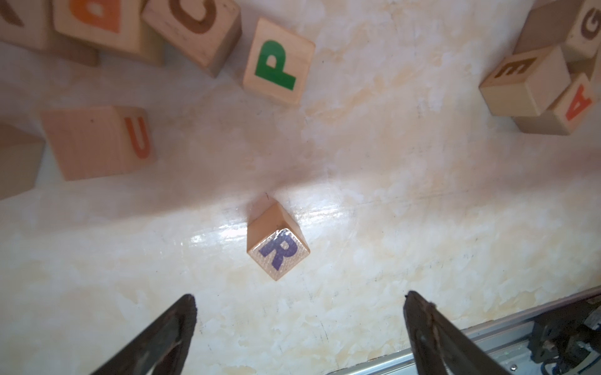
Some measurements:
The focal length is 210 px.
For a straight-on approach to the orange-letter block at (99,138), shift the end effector 8.8 cm to the left and 6.3 cm up.
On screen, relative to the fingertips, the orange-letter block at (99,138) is higher.
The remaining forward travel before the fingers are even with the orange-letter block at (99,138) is 3.0 cm.
